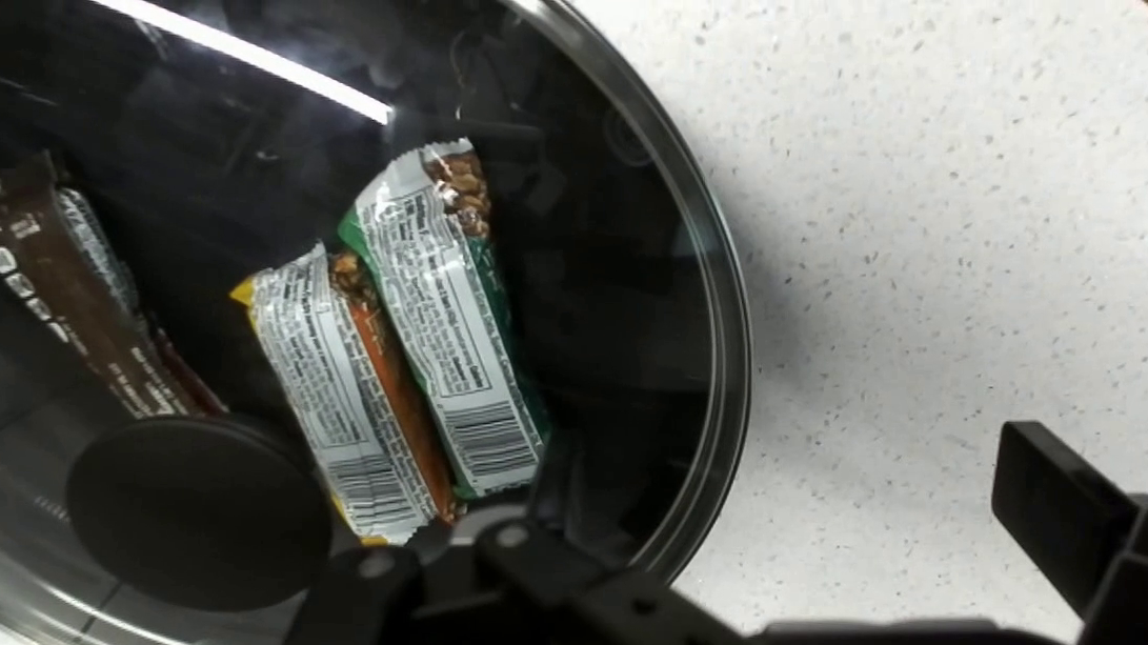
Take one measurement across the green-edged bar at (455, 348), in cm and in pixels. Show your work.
Actual size ≈ 12.6 cm
Edges: (397, 155), (498, 492)
Size in the image = √((498 − 397)² + (492 − 155)²) = 352 px
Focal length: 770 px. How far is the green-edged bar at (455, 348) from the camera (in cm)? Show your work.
Depth = focal length × actual size ÷ size in the image = 770 × 12.6 ÷ 352 = 27.6 cm
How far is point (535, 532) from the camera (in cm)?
11.3
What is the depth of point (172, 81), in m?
0.239
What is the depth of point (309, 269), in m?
0.258
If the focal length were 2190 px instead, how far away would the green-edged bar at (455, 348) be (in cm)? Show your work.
Depth = focal length × actual size ÷ size in the image = 2190 × 12.6 ÷ 352 = 78.4 cm
